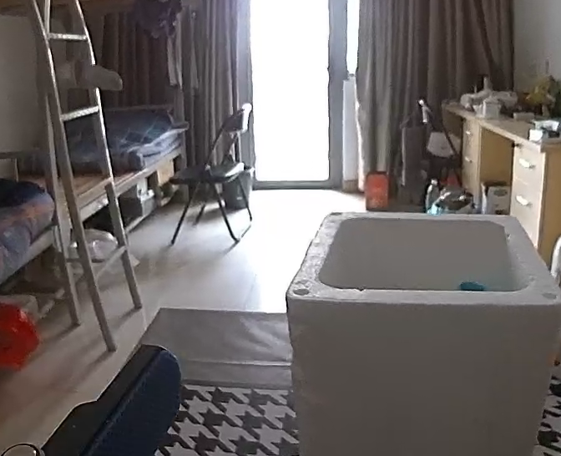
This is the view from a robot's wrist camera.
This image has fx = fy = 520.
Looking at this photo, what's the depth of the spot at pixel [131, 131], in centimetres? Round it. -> Close to 333 centimetres.
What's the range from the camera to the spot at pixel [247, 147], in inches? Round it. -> I'd estimate 156 inches.
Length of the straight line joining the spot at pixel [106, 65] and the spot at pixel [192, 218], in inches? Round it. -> That's roughly 58 inches.
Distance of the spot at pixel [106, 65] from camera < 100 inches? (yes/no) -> No.
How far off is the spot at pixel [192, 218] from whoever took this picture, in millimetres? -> Approximately 3475 millimetres.
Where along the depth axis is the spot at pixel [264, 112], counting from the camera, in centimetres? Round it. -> The camera is 394 centimetres from the spot at pixel [264, 112].
